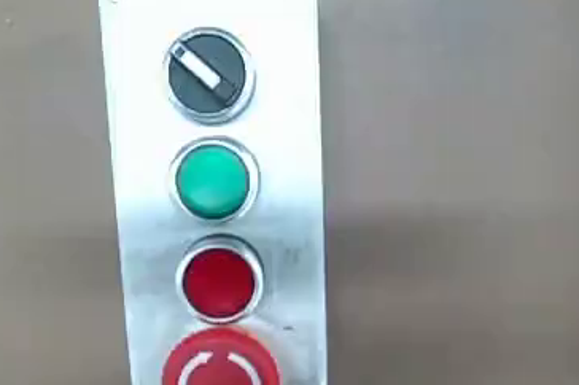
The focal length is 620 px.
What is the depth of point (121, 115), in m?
0.203
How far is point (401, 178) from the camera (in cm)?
27.0
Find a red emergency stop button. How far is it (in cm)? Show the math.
Location: (220, 376)
Opposite edges: (163, 374), (279, 374)
Size in the image = 279 - 163 = 116 px
Real size ≈ 3.7 cm
Depth = focal length × real size / size in the image = 620 × 3.7 / 116 = 19.8 cm
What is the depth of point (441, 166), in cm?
26.9
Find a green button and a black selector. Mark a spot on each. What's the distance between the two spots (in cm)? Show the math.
Green button: pixel (213, 183), depth ≈ 19.8 cm
Black selector: pixel (205, 61), depth ≈ 18.7 cm
Difference in the image plane ≈ 3.6 cm
Depth difference = 19.8 - 18.7 = 1.1 cm
Straight-line distance = √(difference in the image plane² + depth difference²) = √(3.6² + 1.1²) = 3.8 cm
